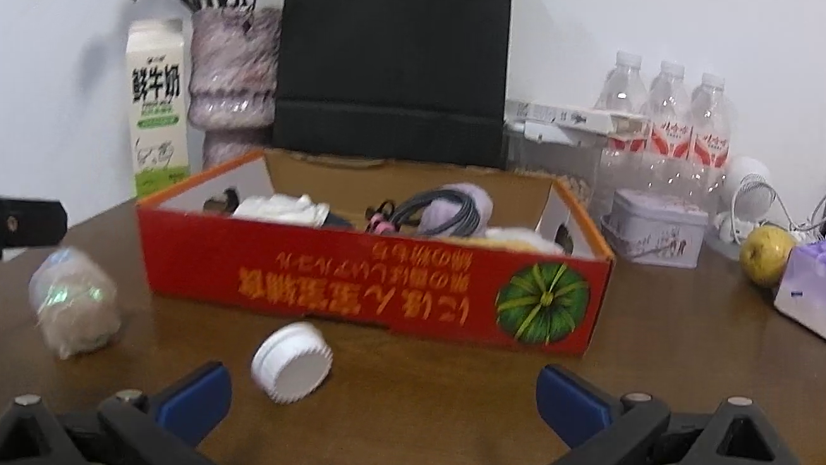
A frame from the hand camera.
how wide the cap at pixel (291, 363) is?
about 4.1 centimetres
Of the box at pixel (445, 289) and the cap at pixel (291, 363), which is a longer way from the camera?
the box
